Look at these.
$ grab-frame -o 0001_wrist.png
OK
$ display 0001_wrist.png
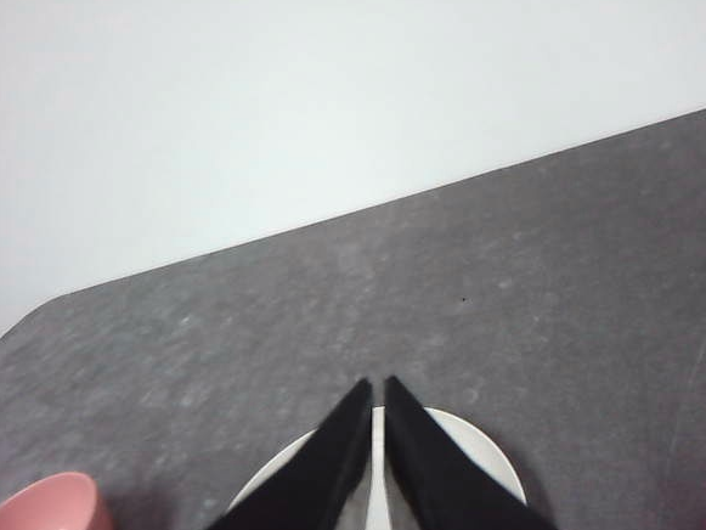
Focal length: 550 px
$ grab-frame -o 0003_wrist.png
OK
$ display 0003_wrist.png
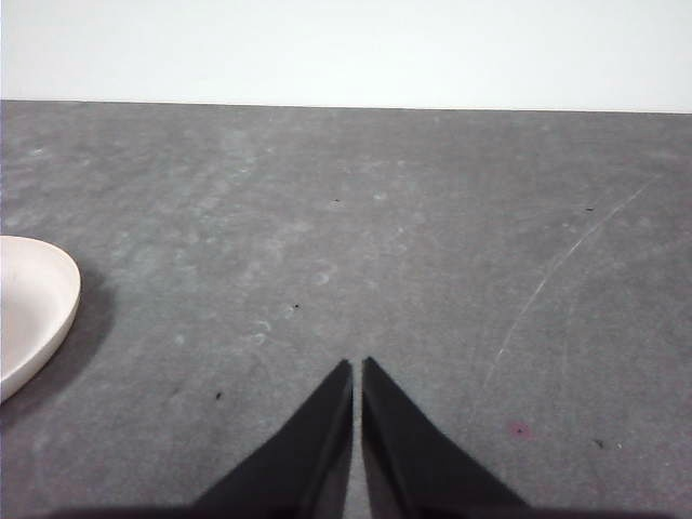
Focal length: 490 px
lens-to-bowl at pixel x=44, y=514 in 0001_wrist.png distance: 42 cm
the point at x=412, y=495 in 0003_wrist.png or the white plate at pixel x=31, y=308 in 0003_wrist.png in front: the point at x=412, y=495 in 0003_wrist.png
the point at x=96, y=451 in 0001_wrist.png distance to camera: 54 cm
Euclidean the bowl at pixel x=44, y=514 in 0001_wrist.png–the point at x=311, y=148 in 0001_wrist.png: 51 cm
